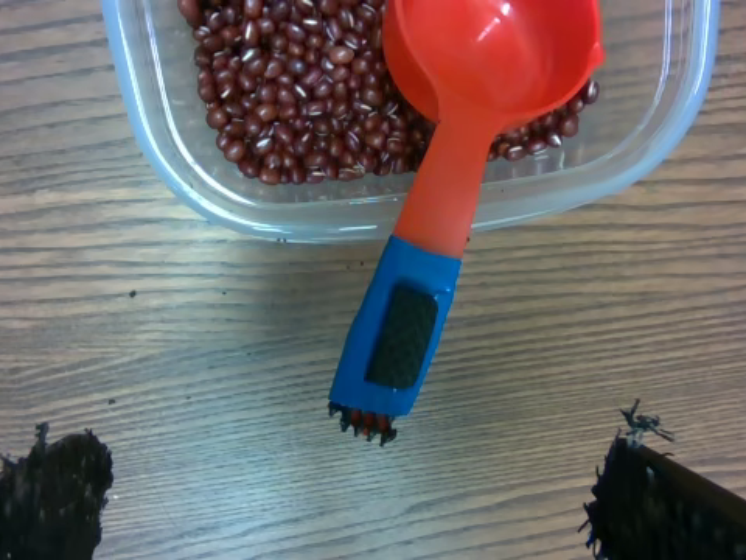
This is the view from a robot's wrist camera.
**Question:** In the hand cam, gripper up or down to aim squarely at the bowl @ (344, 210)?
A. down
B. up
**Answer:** B. up

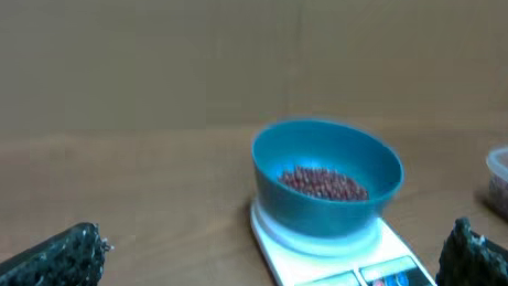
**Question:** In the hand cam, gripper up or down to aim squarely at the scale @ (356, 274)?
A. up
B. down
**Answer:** B. down

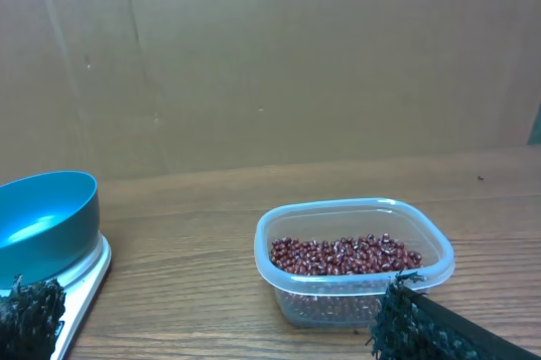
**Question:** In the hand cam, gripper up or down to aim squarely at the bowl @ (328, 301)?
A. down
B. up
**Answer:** A. down

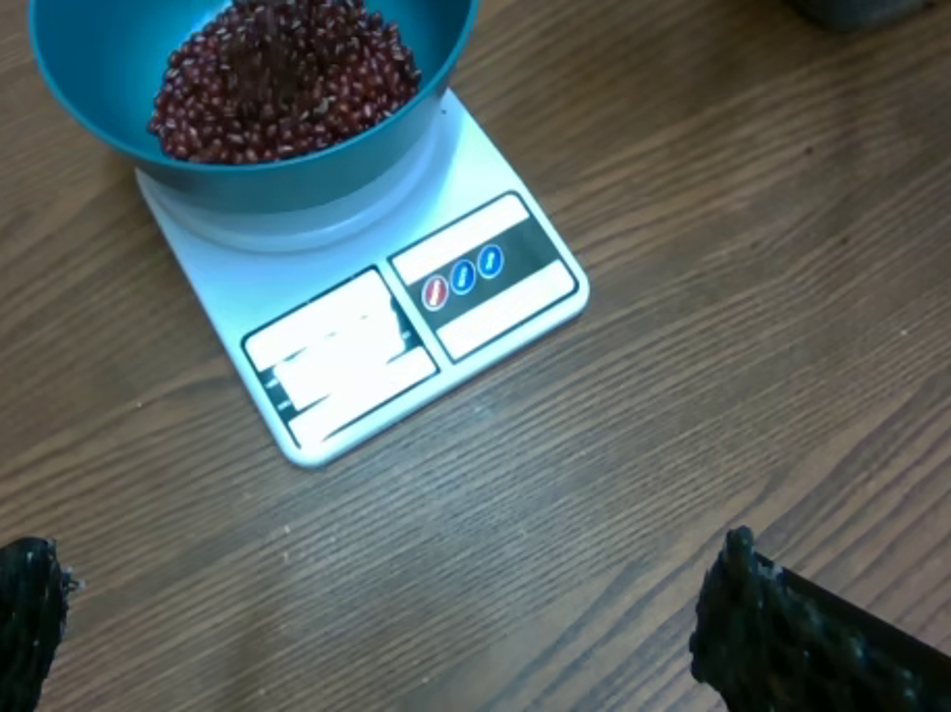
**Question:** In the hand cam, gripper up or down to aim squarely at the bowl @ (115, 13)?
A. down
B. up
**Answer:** B. up

